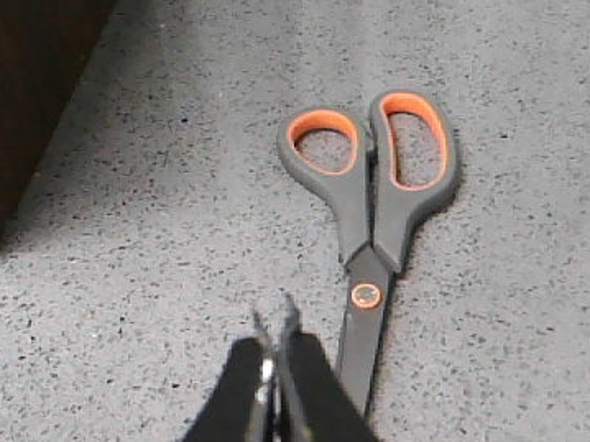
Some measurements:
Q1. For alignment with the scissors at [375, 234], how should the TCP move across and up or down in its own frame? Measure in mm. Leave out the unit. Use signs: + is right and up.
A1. [41, -59]

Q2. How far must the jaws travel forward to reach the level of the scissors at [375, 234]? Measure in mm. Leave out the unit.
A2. 185

